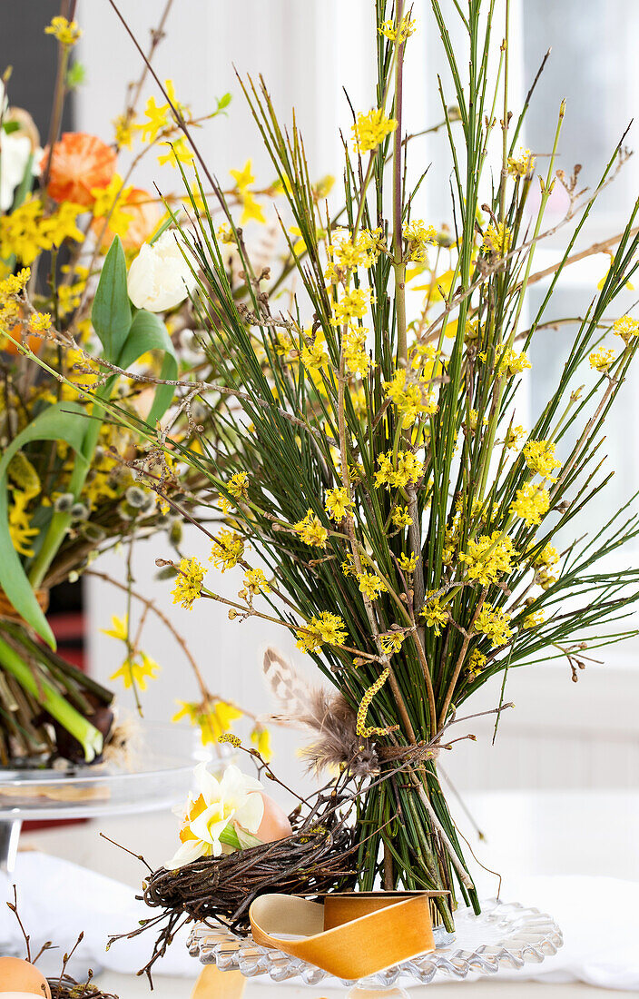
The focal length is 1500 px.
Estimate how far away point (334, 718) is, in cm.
75.8
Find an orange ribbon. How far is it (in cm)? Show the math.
Position in the image: (347, 930)
Opposite edges: (250, 926), (430, 932)
Apparent size = √((430 - 250)² + (932 - 926)²) = 180 px
Physical size ≈ 8.3 cm
Distance from the camera = focal length × physical size / apparent size = 1500 × 8.3 / 180 = 69.2 cm
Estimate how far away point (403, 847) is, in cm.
73.3
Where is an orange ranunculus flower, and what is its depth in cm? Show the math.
Position in the image: (79, 167)
Opposite edges: (54, 200), (100, 139)
Apparent size = √((100 - 54)² + (200 - 139)²) = 76 px
Physical size ≈ 5.1 cm
Distance from the camera = focal length × physical size / apparent size = 1500 × 5.1 / 76 = 100.7 cm
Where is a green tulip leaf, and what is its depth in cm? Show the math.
Position in the image: (112, 302)
Opposite edges: (111, 362), (116, 236)
Apparent size = √((116 - 111)² + (362 - 236)²) = 126 px
Physical size ≈ 6.9 cm
Distance from the camera = focal length × physical size / apparent size = 1500 × 6.9 / 126 = 82.1 cm
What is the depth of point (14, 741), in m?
1.048
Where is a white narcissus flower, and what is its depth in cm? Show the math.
Position in the image: (219, 816)
Opposite edges: (175, 869), (249, 777)
Apparent size = √((249 - 175)² + (869 - 777)²) = 118 px
Physical size ≈ 5.9 cm
Distance from the camera = focal length × physical size / apparent size = 1500 × 5.9 / 118 = 75.0 cm
